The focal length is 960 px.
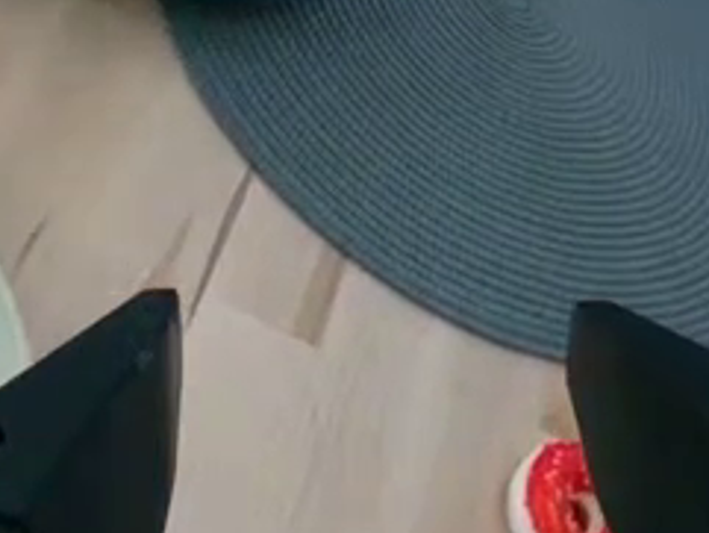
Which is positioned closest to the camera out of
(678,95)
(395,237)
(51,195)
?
(51,195)

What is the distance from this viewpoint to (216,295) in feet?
1.013

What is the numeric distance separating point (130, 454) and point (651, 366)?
1.89 inches

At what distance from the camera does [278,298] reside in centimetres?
31.9

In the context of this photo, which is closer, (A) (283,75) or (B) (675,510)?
(B) (675,510)

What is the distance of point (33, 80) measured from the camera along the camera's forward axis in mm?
308

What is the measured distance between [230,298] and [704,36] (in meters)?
0.331

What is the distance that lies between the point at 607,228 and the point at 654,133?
0.240ft

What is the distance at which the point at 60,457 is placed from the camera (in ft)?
0.221

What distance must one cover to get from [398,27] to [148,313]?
32.4 centimetres

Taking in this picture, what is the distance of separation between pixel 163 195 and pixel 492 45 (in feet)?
0.605

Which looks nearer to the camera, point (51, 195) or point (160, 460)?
point (160, 460)

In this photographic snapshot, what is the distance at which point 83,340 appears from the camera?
9.1 cm

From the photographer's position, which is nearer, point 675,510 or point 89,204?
point 675,510

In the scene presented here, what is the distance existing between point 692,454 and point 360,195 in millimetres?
273

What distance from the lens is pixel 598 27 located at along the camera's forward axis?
1.540 ft

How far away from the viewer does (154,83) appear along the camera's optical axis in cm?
33.0

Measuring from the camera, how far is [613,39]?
1.546 feet

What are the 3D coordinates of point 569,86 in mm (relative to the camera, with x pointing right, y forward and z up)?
(98, 438, 83)

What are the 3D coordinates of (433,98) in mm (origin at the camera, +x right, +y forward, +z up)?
(32, 393, 70)

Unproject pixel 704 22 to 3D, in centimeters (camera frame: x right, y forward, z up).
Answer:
(19.0, 51.8, 13.4)

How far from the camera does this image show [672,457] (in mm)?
88

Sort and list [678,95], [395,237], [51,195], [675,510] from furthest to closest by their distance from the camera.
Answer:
[678,95] → [395,237] → [51,195] → [675,510]
